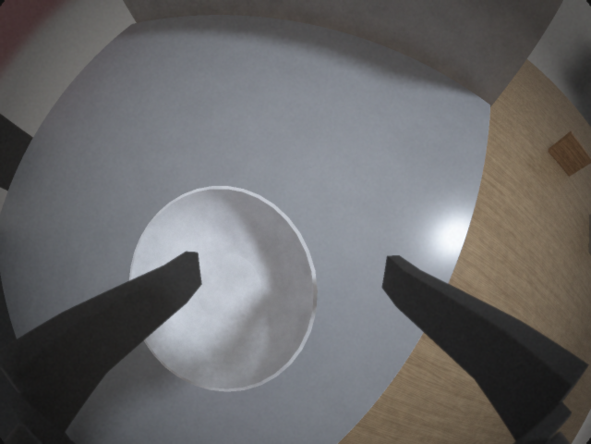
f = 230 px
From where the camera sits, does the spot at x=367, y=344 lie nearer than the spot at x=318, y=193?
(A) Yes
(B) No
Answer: (A)
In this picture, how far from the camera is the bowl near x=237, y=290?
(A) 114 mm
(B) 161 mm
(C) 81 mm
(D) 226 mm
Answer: (D)
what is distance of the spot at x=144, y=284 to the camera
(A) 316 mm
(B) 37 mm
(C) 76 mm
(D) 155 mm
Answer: (C)
